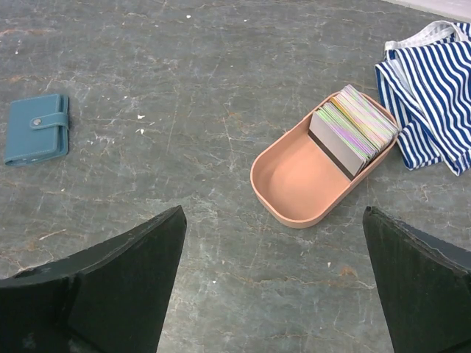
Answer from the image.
Question: Tell me the width of the wallet in the real world. Reply in plain English.
Answer: The real-world width of the wallet is close to 0.081 meters.

Question: Estimate depth: the wallet. Reply in plain English.
Answer: The depth at the wallet is 0.430 meters.

